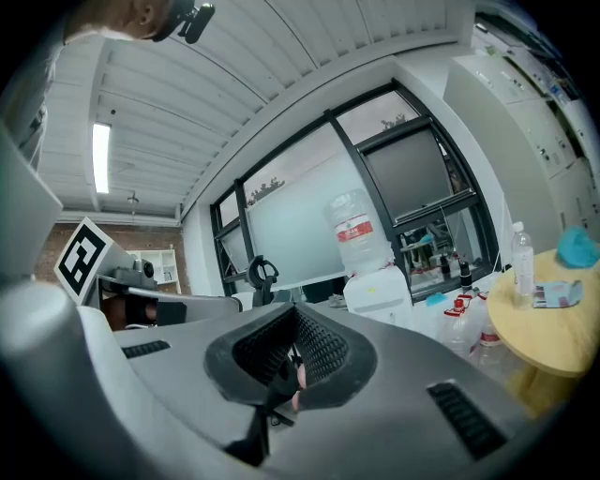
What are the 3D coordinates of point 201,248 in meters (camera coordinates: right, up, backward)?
(-1.722, -0.235, -2.192)

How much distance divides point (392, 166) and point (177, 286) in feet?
12.676

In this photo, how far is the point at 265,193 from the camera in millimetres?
1906

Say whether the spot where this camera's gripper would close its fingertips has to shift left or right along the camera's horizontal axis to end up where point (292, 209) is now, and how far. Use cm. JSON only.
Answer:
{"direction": "left", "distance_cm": 7.8}

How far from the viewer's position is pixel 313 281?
1521 mm

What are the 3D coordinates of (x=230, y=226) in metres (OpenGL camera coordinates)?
(-1.149, 0.153, -2.217)

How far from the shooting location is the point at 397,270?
2.036 ft

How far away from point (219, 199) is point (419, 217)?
9.840ft

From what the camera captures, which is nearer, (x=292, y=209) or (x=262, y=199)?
(x=292, y=209)

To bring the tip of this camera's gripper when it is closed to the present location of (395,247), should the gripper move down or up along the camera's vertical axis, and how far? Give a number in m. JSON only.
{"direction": "down", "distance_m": 0.049}

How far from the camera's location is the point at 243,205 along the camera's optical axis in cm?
207.2

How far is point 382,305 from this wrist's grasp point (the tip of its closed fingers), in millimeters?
670

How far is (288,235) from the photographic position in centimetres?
169.6

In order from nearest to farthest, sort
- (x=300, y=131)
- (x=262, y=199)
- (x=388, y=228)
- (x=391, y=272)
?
(x=391, y=272), (x=388, y=228), (x=300, y=131), (x=262, y=199)

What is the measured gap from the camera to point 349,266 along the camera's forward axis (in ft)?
2.396

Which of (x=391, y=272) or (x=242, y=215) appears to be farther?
(x=242, y=215)

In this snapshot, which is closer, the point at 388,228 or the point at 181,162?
the point at 388,228

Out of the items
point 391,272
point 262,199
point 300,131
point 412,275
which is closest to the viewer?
point 391,272

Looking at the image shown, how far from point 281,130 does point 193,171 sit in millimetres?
1566

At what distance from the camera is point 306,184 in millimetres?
1567

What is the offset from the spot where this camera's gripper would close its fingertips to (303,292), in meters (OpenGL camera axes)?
(0.060, -0.689, -1.644)

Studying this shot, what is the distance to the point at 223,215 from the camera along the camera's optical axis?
250.6 cm

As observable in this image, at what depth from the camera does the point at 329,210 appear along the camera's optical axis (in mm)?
760

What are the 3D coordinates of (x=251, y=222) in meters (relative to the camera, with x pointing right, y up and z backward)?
(-0.706, 0.193, -2.040)

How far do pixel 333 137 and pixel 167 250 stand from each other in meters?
3.473

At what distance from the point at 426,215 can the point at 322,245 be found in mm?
1001

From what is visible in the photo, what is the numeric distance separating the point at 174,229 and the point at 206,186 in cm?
150.2
